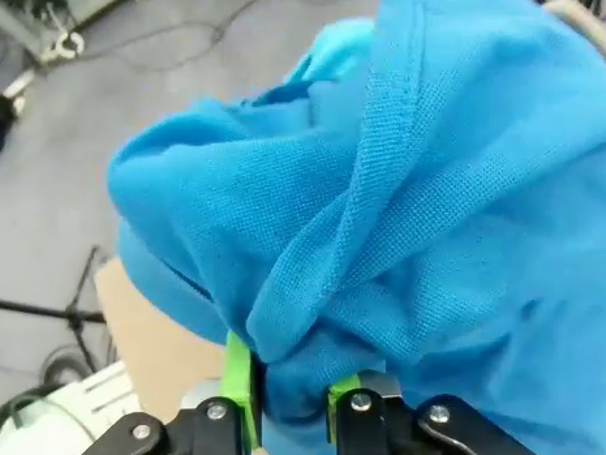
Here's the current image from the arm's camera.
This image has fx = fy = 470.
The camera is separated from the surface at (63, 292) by 1.48 m.
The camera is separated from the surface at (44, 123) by 1.70 m.
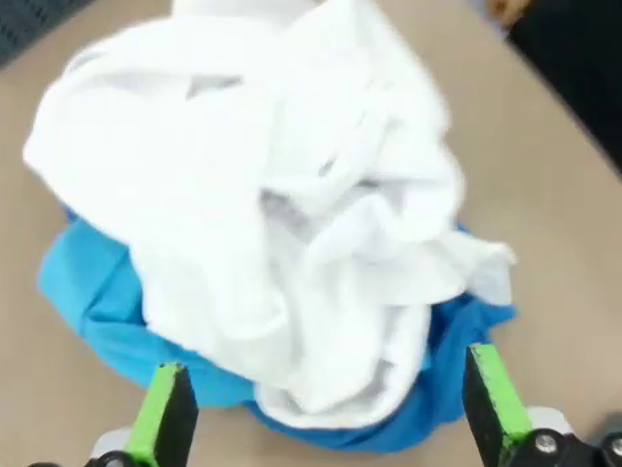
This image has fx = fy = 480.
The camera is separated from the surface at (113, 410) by 0.33 m.
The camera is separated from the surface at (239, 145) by 0.24 m.
